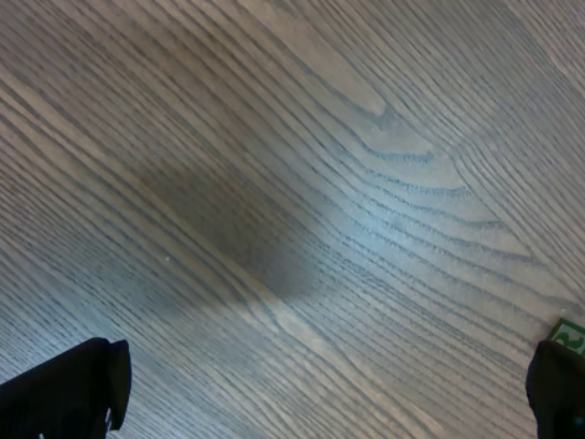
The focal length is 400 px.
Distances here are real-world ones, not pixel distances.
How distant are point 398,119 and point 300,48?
0.221 ft

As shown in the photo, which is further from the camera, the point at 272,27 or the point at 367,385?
the point at 367,385

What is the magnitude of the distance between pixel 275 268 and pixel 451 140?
127 mm

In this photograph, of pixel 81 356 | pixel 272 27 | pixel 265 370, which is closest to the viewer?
pixel 81 356

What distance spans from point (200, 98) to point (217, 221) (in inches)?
2.62

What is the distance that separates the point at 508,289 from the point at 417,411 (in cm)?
9.7

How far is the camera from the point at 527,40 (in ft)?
0.754

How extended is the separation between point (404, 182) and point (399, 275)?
5.6cm

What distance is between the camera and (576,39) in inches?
9.15

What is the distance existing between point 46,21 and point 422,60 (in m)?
0.198

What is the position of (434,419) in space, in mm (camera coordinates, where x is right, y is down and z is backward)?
(91, 129, -252)

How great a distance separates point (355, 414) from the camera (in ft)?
0.810

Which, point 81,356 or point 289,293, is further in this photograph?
point 289,293

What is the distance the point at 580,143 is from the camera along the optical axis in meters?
0.240

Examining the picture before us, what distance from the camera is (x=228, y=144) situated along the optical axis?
222 millimetres

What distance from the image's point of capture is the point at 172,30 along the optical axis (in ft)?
0.697

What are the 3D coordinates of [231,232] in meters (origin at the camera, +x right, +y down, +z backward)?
(-0.034, 0.007, -0.227)

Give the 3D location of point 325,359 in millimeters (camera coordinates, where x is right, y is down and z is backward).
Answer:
(20, 84, -241)

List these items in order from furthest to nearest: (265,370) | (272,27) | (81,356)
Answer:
(265,370) → (272,27) → (81,356)

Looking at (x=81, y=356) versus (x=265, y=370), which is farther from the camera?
(x=265, y=370)

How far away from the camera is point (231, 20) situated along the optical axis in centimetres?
21.5

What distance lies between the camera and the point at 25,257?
219 mm

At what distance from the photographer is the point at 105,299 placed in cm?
22.5
